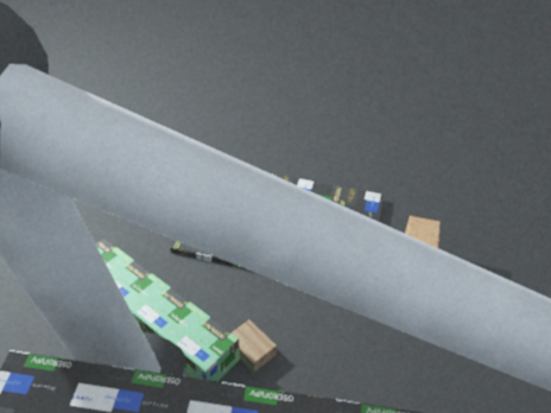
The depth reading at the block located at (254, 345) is 556 millimeters.
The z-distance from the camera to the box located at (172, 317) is 551 millimeters.
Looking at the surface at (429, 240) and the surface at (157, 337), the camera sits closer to the surface at (157, 337).
